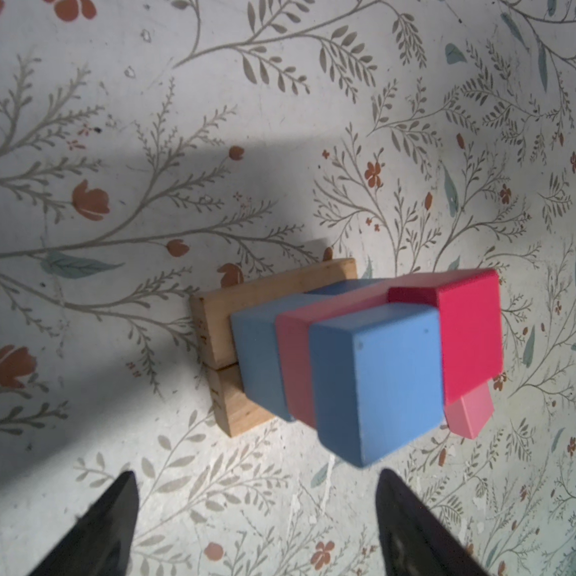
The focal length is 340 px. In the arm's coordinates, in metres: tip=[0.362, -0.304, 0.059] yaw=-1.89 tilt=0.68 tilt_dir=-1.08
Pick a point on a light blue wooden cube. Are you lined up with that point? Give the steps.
Light blue wooden cube: at (376, 349)
Going straight down, the gripper lands at: (198, 437)
Gap right in the image ≈ 0.012 m
Gap up in the image ≈ 0.041 m
Image right, in the arm's axes = (cos(yaw), sin(yaw)) = (cos(-1.89), sin(-1.89)) = (-0.314, -0.949)
Image up, in the arm's axes = (-sin(yaw), cos(yaw)) = (0.949, -0.314)
Move = gap right · image right + gap up · image up = 0.012 · (-0.314, -0.949) + 0.041 · (0.949, -0.314) = (0.035, -0.024) m
New position = tip + move = (0.362, -0.304) + (0.035, -0.024) = (0.397, -0.328) m
Length of the move = √(0.035² + (-0.024)²) = 0.042 m
Lined up (within 0.02 m)? 0.042 ≥ 0.02, so no
